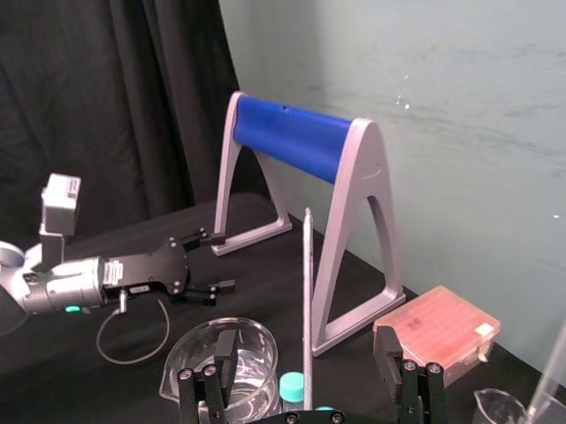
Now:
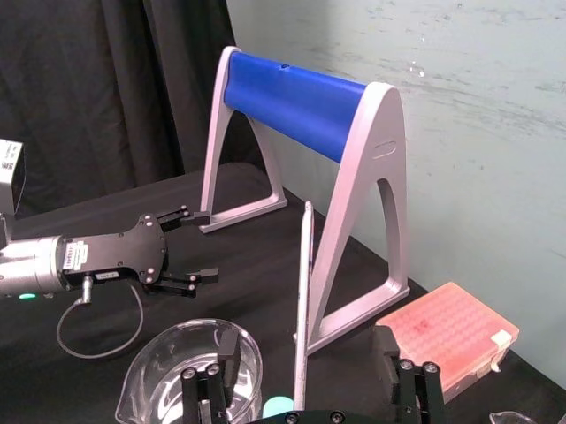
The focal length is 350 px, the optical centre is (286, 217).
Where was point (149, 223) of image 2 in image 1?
[173, 244]
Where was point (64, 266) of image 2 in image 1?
[103, 281]
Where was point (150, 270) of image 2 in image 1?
[177, 283]
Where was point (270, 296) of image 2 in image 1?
[280, 307]
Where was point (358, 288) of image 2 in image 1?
[359, 297]
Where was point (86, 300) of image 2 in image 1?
[123, 310]
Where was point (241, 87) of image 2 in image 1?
[249, 125]
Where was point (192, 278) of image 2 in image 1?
[212, 289]
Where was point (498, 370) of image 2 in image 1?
[485, 360]
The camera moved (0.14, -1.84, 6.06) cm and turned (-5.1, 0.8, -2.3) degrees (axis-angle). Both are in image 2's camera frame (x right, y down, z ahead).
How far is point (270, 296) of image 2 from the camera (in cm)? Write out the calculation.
Match in image 1: (280, 307)
Lens distortion: small
Without the rotation = (280, 307) rotated by (5.1, -0.8, 2.3) degrees = (272, 274)
Parallax in y = 274 - 296 = -22 px
Pixels from centre = 274 - 217 = 57 px
Depth = (focal length × move down - pixels from centre × move ahead) / parallax = (350 × (-1.84) - 57 × 6.06) / (-22) = (-644 - 345.42) / (-22) = -989.42 / (-22) = 45.0 cm
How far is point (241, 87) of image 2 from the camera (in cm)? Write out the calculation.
Match in image 1: (249, 125)
Lens distortion: small
Without the rotation = (249, 125) rotated by (5.1, -0.8, 2.3) degrees = (247, 89)
Parallax in x = 247 - 241 = 6 px, too small to triangulate
Estimated depth ≈ 44.9 cm
